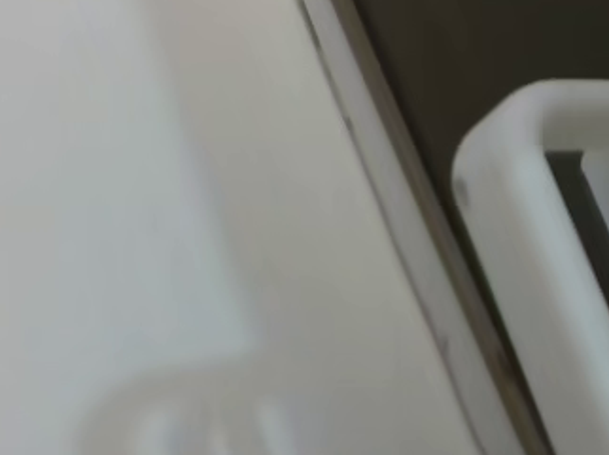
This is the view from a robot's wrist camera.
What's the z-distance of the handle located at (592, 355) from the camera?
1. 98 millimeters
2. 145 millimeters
1. 98 millimeters
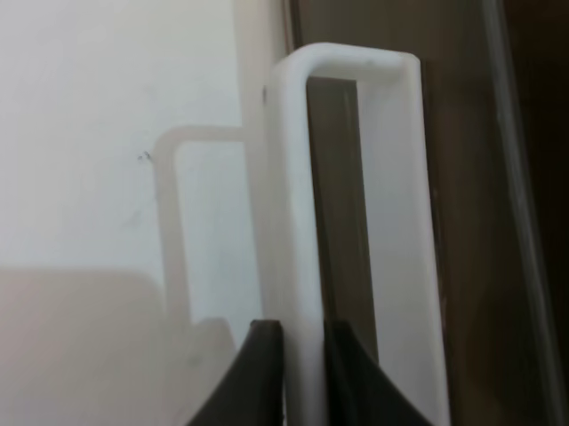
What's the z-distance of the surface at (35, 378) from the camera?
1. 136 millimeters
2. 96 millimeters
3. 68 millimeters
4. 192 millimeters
1. 136 millimeters
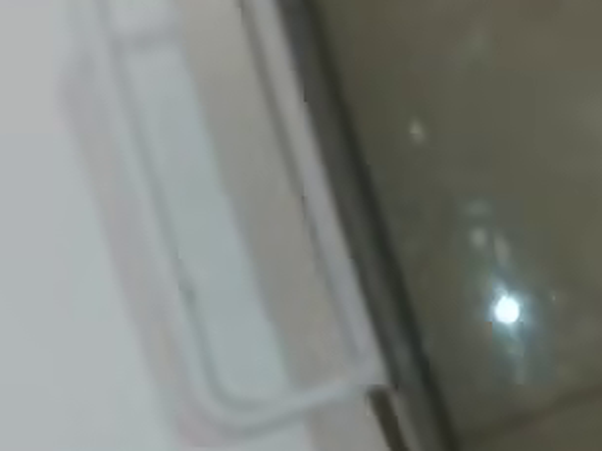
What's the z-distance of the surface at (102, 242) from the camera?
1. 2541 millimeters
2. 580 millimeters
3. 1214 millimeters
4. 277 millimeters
4. 277 millimeters
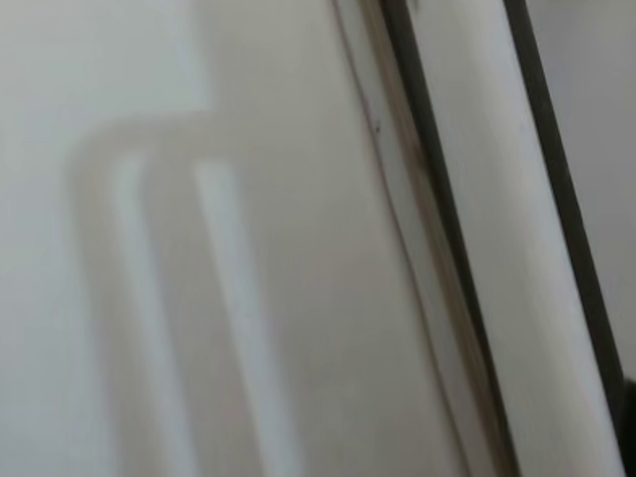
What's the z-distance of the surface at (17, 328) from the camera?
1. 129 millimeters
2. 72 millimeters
1. 129 millimeters
